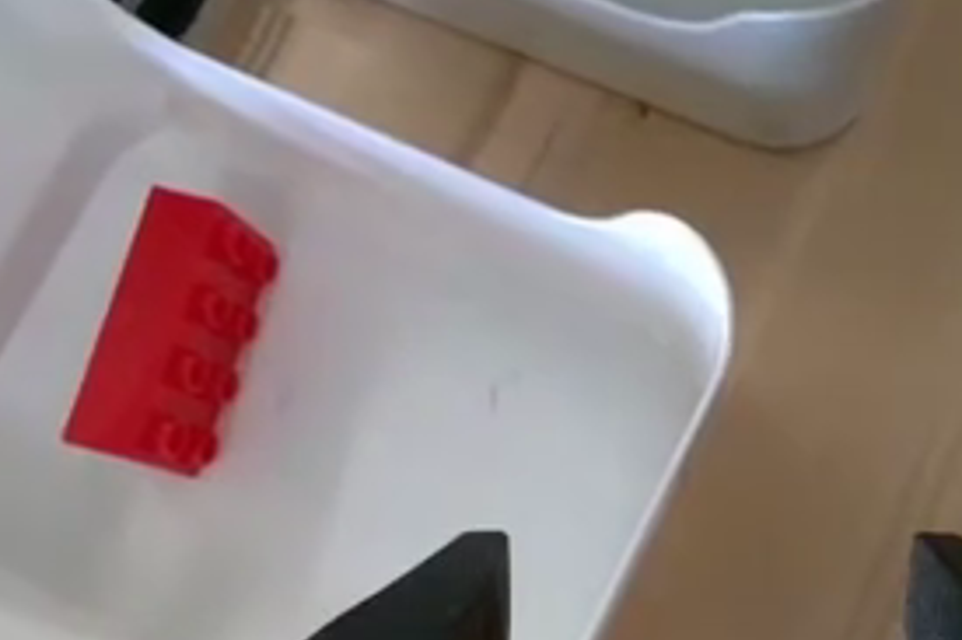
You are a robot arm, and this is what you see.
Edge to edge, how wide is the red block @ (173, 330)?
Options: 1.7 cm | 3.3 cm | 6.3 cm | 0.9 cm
3.3 cm

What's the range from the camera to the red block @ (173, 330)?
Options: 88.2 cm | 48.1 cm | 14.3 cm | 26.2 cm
26.2 cm

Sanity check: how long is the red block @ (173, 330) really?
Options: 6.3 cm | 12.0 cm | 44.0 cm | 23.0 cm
6.3 cm

